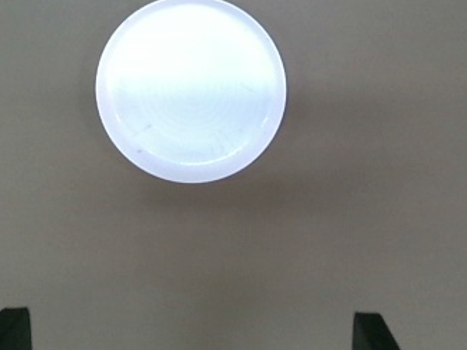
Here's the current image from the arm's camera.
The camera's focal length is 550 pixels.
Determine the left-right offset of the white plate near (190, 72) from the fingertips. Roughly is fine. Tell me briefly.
Probably 3cm left.
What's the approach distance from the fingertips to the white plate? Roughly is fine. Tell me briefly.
Estimated 39cm.
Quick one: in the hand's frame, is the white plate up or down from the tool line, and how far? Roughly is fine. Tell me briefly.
Offset is 7cm up.
